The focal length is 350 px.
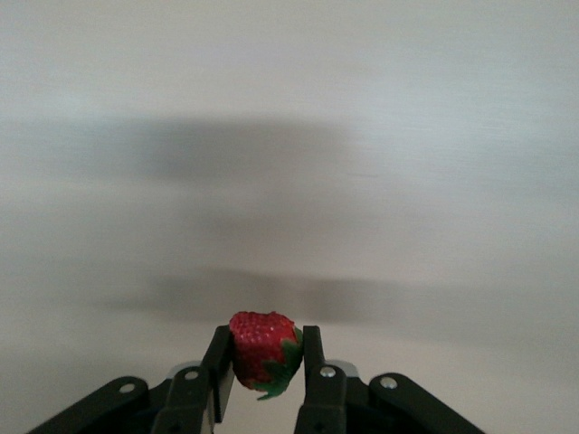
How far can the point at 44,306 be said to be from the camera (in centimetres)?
22.2

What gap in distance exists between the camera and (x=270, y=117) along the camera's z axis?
7.27 inches

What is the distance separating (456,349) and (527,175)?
0.352 feet

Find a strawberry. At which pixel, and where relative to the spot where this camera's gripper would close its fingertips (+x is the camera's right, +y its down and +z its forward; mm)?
(263,350), offset (0, -7, -24)

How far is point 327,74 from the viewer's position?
178 millimetres

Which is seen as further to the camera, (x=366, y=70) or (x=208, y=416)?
(x=366, y=70)

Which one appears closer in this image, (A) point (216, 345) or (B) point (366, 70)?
(A) point (216, 345)

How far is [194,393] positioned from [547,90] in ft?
0.683

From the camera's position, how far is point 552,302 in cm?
19.7

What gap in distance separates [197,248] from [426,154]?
138 millimetres

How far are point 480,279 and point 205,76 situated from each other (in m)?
0.188

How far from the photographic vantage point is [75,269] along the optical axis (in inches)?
8.43

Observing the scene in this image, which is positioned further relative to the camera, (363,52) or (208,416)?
(363,52)

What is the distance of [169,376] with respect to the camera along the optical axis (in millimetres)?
217

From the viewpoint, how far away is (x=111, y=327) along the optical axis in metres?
0.222

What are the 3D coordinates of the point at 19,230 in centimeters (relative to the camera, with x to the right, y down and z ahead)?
(-16.5, 0.7, 21.1)

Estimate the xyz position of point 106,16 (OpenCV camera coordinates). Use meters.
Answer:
(-0.096, -0.104, 0.179)

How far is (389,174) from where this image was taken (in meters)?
0.187
